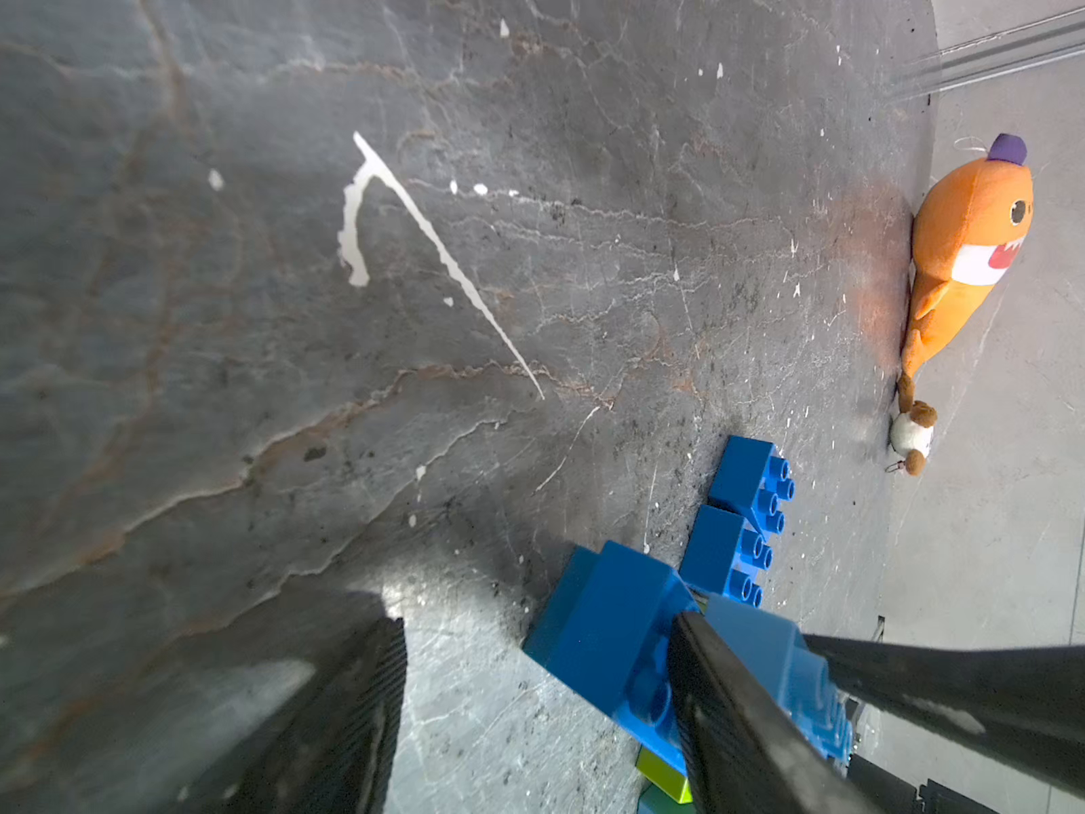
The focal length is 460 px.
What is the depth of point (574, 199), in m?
0.123
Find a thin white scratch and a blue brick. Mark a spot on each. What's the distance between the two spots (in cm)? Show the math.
Thin white scratch: pixel (371, 171), depth ≈ 8.4 cm
Blue brick: pixel (598, 640), depth ≈ 11.1 cm
Offset in the image plane ≈ 10.5 cm
Depth offset = 11.1 - 8.4 = 2.7 cm
Total distance = sqrt(offset in the image plane^2 + depth offset^2) = sqrt(10.5^2 + 2.7^2) = 10.8 cm
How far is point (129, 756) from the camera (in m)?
0.067
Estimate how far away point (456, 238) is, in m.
0.098
